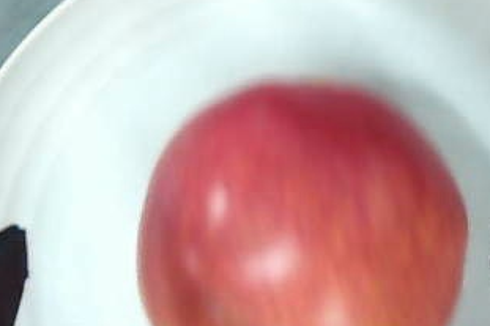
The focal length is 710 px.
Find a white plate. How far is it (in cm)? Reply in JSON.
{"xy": [60, 128], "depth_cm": 21.9}
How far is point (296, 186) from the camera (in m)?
0.147
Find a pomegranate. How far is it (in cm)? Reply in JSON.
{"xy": [298, 235], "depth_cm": 14.4}
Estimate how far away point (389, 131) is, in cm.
16.3
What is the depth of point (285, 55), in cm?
22.3
